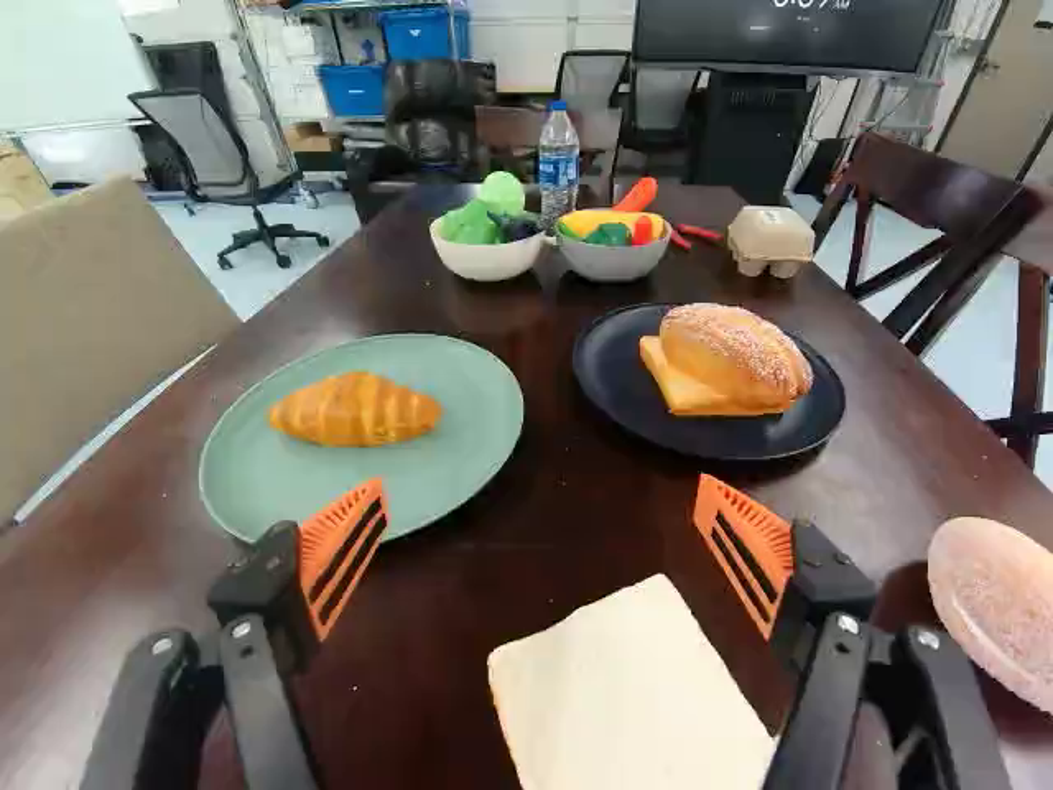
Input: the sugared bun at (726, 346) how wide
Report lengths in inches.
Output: around 2.7 inches
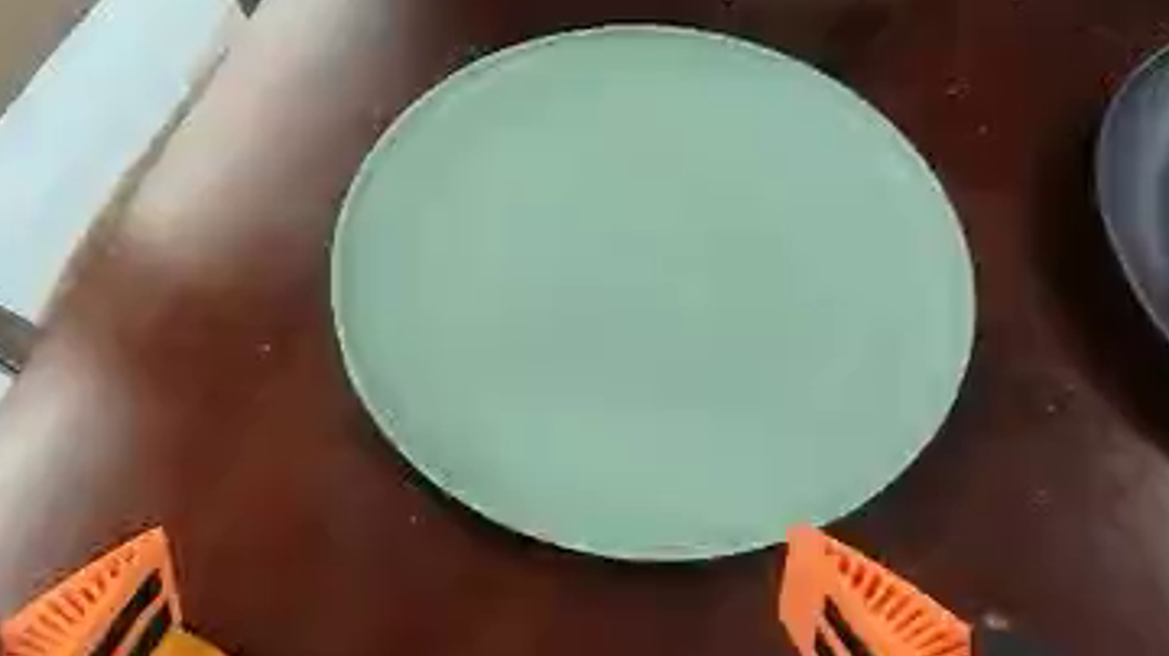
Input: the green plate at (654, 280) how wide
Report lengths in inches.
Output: around 10.0 inches
